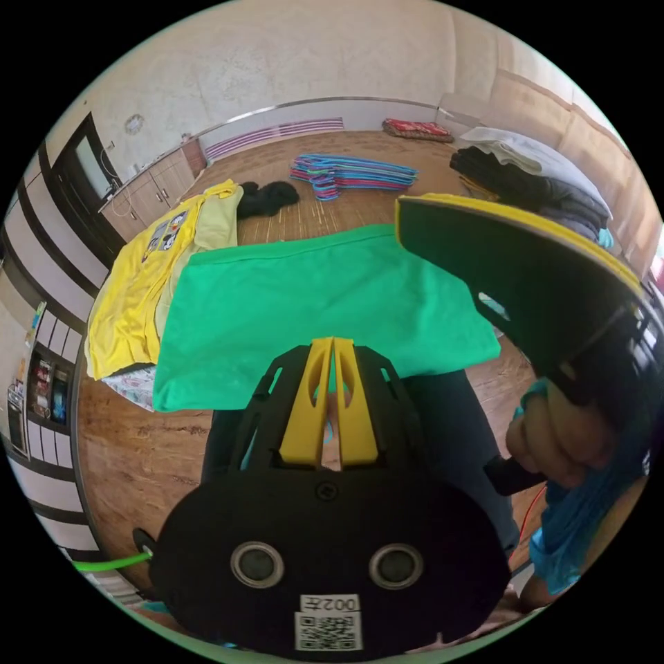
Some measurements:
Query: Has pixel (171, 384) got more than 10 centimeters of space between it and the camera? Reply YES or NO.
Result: YES
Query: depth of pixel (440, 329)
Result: I'd say 28.1 centimeters.
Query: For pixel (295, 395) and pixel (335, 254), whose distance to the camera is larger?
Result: Pixel (335, 254) sits farther back.
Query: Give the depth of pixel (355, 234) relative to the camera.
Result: Somewhere near 40.1 centimeters.
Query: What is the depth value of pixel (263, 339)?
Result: Depth: 29.0 centimeters.
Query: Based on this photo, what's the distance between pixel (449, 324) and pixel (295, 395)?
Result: The distance is about 29.0 centimeters.
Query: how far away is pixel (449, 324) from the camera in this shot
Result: About 28.5 centimeters.
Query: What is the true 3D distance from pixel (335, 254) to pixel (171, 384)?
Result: Just about 36.2 centimeters.
